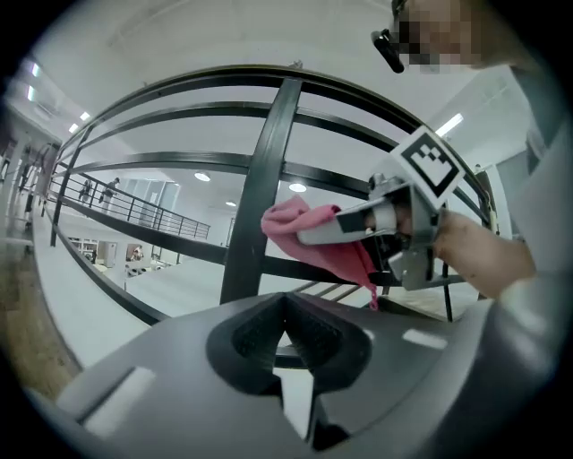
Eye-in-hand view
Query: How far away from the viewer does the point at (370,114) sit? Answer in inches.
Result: 75.3 in
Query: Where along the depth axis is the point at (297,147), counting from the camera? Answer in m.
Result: 3.186 m
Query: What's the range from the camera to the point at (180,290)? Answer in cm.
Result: 127.7 cm
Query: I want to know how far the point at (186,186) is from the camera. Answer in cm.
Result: 422.9 cm
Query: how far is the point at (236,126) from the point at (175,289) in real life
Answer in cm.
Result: 357.6 cm
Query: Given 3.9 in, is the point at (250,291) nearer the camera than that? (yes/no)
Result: no
